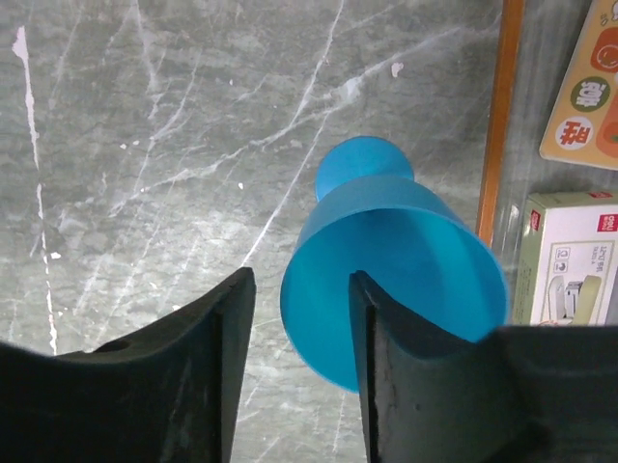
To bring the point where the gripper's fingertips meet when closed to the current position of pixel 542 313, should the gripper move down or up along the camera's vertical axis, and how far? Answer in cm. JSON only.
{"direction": "down", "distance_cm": 4.6}

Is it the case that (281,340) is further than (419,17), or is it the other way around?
(281,340)

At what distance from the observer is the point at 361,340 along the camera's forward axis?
0.126 metres

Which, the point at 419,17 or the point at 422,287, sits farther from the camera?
the point at 419,17

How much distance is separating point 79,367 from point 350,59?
0.846 feet

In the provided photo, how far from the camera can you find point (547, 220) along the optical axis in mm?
254

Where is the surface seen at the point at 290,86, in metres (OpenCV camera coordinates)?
(-0.018, -0.100, 0.266)

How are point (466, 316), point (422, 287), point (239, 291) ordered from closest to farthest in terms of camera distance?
point (239, 291) → point (466, 316) → point (422, 287)

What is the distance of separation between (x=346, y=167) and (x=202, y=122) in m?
0.111

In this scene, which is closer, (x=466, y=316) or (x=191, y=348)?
(x=191, y=348)

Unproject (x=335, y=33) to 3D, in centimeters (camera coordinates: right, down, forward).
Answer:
(1.3, -13.1, 25.3)

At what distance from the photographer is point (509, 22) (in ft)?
0.759

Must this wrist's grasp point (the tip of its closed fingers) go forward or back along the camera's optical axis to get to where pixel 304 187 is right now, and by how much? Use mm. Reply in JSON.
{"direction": "forward", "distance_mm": 143}

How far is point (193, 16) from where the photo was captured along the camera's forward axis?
25.2cm

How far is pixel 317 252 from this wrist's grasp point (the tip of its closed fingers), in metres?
0.038

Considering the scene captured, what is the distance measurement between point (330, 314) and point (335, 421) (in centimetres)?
25.7

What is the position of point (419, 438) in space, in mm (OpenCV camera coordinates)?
(18, 37, 67)

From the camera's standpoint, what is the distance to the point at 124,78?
0.881 ft

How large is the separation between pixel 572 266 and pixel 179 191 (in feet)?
0.969

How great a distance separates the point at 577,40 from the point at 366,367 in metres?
0.258

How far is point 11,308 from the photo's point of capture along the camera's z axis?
346 millimetres

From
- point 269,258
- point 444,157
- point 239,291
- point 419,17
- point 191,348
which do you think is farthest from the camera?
point 269,258

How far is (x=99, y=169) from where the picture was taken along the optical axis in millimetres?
294

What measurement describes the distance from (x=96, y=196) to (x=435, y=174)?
0.267m

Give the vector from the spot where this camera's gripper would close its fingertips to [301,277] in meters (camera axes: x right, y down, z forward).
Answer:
(-0.003, 0.004, 0.012)

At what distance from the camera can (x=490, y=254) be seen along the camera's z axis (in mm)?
129

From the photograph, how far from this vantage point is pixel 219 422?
0.308ft
